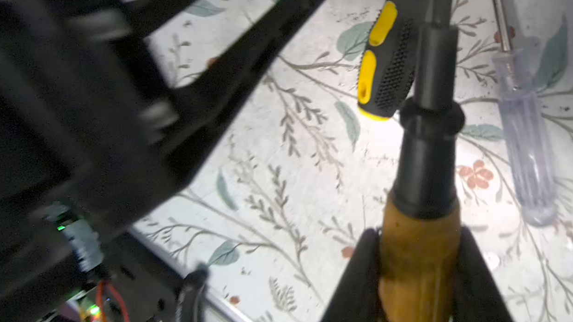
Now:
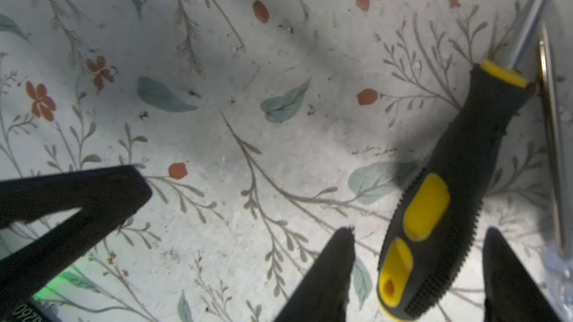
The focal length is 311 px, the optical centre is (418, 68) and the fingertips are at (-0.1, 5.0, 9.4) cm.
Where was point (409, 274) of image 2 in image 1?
[374, 72]
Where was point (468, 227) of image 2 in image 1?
[413, 34]
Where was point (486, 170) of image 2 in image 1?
out of view
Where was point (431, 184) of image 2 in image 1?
[386, 8]
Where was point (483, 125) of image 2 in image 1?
out of view
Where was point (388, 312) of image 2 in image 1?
[364, 109]
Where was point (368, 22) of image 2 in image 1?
out of view
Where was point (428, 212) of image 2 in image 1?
[384, 26]
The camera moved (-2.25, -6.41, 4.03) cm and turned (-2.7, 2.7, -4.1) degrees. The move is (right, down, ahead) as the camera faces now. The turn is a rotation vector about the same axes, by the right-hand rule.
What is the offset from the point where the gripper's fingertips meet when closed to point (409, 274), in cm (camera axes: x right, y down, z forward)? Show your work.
Same point in image 1: (374, 72)
Lens distortion: small
Without the rotation = (374, 72) rotated by (2.7, -2.7, 4.1) degrees = (359, 54)
Parallax in y = 54 − 274 = -220 px
Pixels from centre = 54 − 68 = -14 px
Depth = (focal length × move down − pixels from centre × move ahead) / parallax = (311 × (-6.41) − (-14) × 4.03) / (-220) = (-1993.51 − (-56.42)) / (-220) = -1937.09 / (-220) = 8.8 cm
Right of the camera ≈ -0.2 cm
Down from the camera ≈ 5.4 cm
Offset = (right, down, depth) − fingertips = (-0.2, 5.4, 8.8) − (-0.1, 5.0, 9.4) = (-0.1, 0.4, -0.6) cm
Would closing now pinch that exact spot? yes
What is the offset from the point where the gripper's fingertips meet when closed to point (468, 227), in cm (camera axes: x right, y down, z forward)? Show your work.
Same point in image 1: (413, 34)
Lens distortion: small
Without the rotation = (413, 34) rotated by (2.7, -2.7, 4.1) degrees = (401, 18)
Parallax in y = 18 − 227 = -209 px
Pixels from centre = 18 − 68 = -50 px
Depth = (focal length × move down − pixels from centre × move ahead) / parallax = (311 × (-6.41) − (-50) × 4.03) / (-209) = (-1993.51 − (-201.5)) / (-209) = -1792.01 / (-209) = 8.6 cm
Right of the camera ≈ 1.4 cm
Down from the camera ≈ 4.1 cm
Offset = (right, down, depth) − fingertips = (1.4, 4.1, 8.6) − (-0.1, 5.0, 9.4) = (1.5, -0.9, -0.8) cm
Would closing now pinch that exact spot? maybe
